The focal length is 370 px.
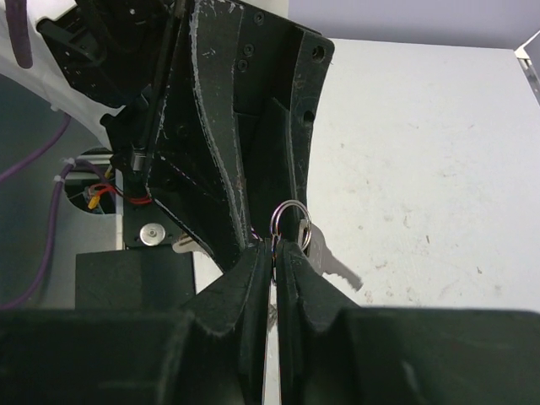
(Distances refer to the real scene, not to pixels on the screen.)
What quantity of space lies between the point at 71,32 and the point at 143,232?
250mm

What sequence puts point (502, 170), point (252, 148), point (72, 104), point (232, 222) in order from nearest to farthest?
point (232, 222) < point (252, 148) < point (72, 104) < point (502, 170)

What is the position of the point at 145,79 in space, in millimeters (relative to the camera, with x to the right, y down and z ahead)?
(-90, -89, 268)

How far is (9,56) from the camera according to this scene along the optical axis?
14.28 inches

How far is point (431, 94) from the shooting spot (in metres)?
0.664

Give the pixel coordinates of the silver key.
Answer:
[332, 268]

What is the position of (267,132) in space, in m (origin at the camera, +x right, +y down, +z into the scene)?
(-0.001, -0.035, 0.182)

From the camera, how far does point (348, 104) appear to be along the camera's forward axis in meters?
0.614

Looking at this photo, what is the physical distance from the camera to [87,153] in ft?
1.595

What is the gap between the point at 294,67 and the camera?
174 mm

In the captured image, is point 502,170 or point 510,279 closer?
point 510,279

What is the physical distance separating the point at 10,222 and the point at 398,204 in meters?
0.520

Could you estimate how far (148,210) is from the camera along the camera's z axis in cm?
47.1

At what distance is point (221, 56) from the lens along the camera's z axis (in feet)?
0.501

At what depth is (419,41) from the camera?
0.734 m

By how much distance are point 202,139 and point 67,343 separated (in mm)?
146

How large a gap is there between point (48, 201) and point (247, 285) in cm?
44.8
